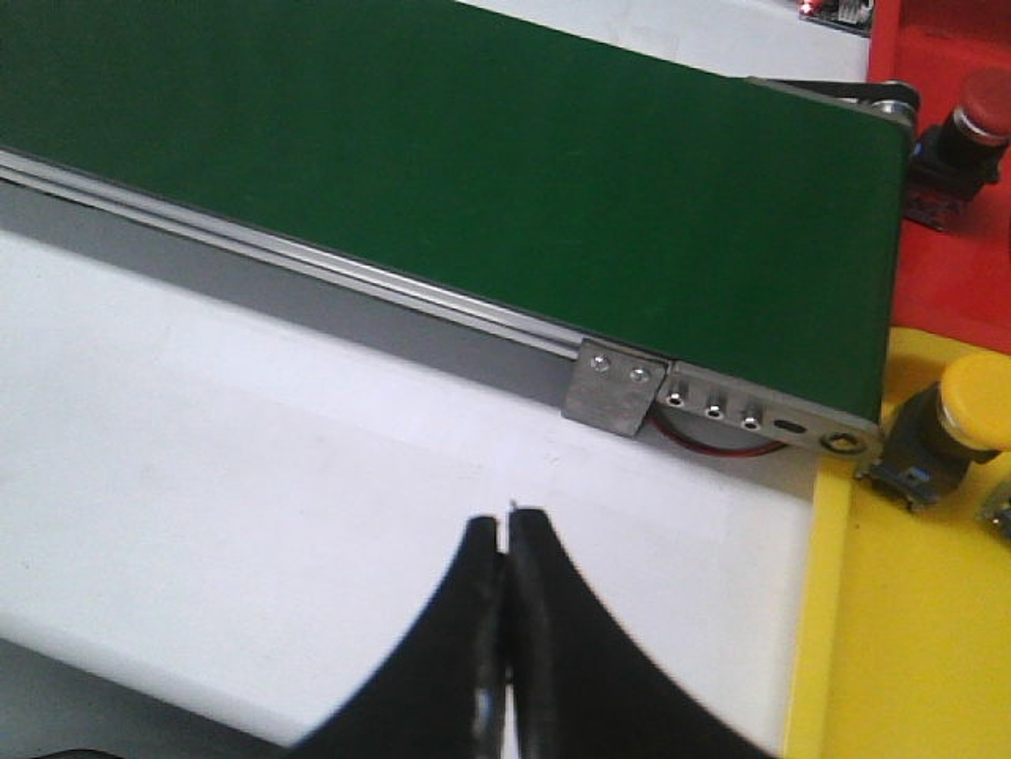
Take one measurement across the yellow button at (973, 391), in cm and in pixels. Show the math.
True span ≈ 3.5 cm
Opposite edges: (973, 353), (973, 449)
Span in the image = 449 - 353 = 96 px
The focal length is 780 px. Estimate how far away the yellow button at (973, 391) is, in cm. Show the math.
Distance = focal length · true span / span in the image = 780 · 3.5 / 96 = 28.4 cm
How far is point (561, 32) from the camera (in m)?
0.359
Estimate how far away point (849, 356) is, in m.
0.290
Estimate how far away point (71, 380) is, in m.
0.346
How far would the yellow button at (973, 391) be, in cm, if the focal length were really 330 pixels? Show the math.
Distance = focal length · true span / span in the image = 330 · 3.5 / 96 = 12.0 cm
